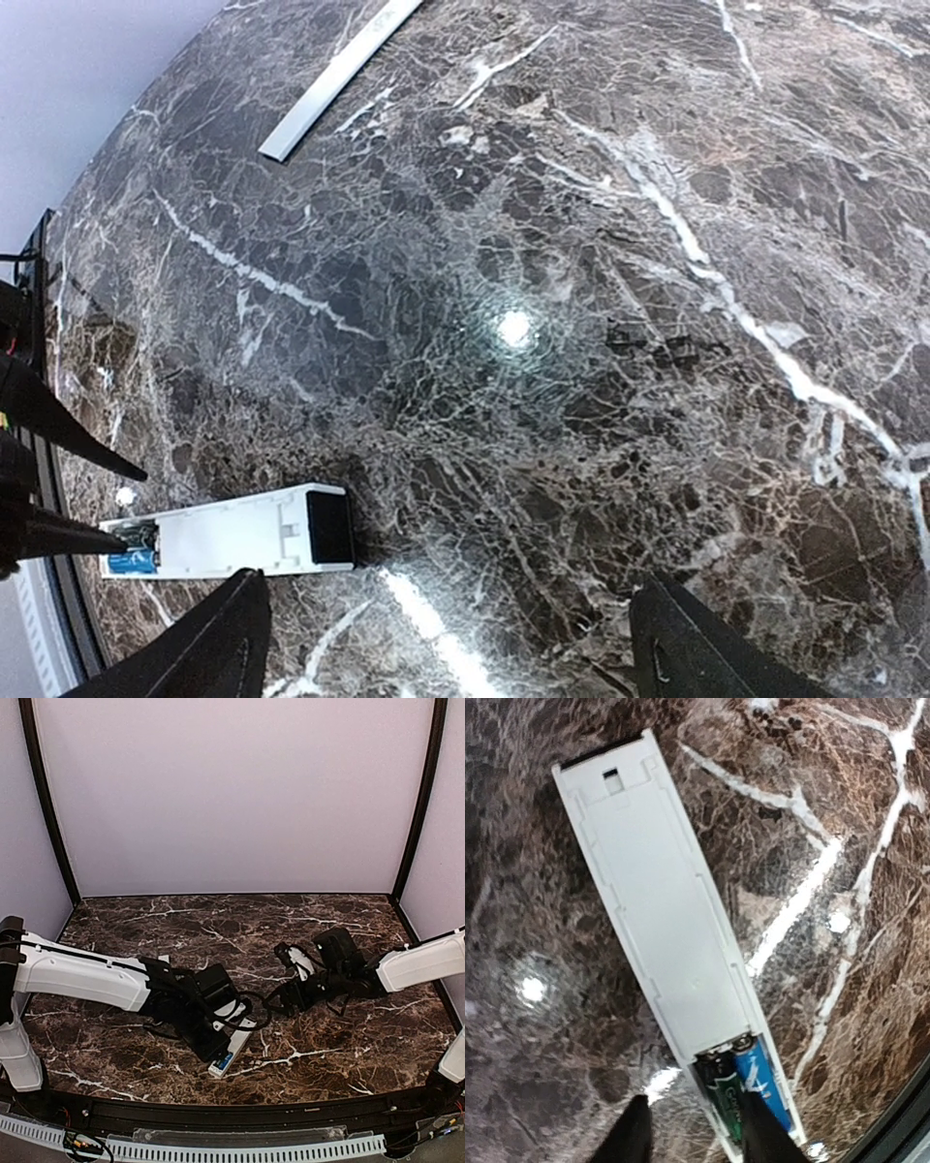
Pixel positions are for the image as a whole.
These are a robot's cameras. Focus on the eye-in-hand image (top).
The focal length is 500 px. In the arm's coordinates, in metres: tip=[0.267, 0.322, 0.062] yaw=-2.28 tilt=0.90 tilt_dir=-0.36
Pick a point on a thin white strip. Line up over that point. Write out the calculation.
Thin white strip: pixel (343, 73)
Spot straight below the gripper: (522, 582)
Error right in the picture ≈ -0.090 m
Error up in the picture ≈ 0.267 m
Picture right, in the arm's axes = (cos(yaw), sin(yaw)) = (cos(-2.28), sin(-2.28)) = (-0.651, -0.759)
Picture up, in the arm's axes = (-sin(yaw), cos(yaw)) = (0.759, -0.651)
Move = error right × picture right + error up × picture up = -0.090 × (-0.651, -0.759) + 0.267 × (0.759, -0.651) = (0.261, -0.106) m
New position = tip + move = (0.267, 0.322) + (0.261, -0.106) = (0.528, 0.216) m
Distance to move = √(0.261² + (-0.106)²) = 0.282 m
Lined up before the move (within 0.02 m)? 0.282 ≥ 0.02, so no
